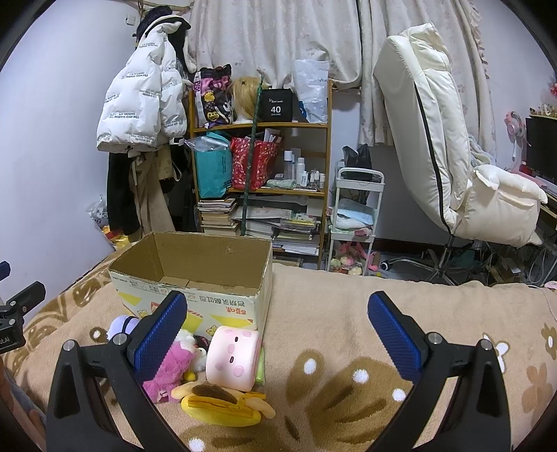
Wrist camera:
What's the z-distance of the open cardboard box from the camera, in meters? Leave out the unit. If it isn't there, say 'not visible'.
0.402
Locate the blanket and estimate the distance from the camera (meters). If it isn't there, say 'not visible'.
(348, 313), 0.347 metres
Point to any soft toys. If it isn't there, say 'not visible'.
(195, 362)
